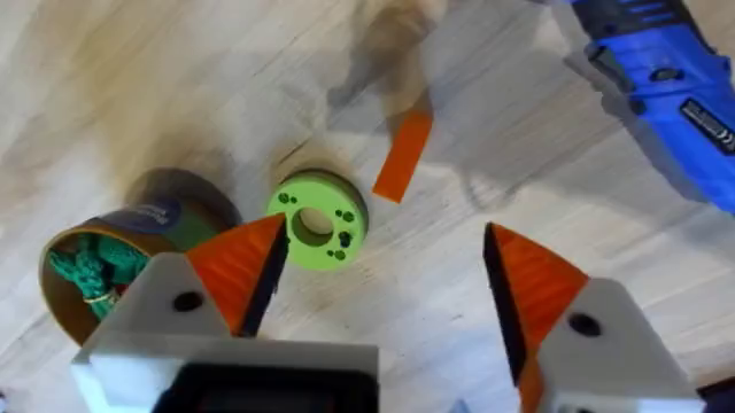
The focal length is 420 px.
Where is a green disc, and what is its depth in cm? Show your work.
Pixel: (315, 189)
Edges: (300, 173), (341, 265)
Size in the image = √((341 - 300)² + (265 - 173)²) = 101 px
Real size ≈ 8.9 cm
Depth = focal length · real size / size in the image = 420 · 8.9 / 101 = 37.0 cm
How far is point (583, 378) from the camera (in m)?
0.102
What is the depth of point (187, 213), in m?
0.372
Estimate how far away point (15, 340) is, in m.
0.541
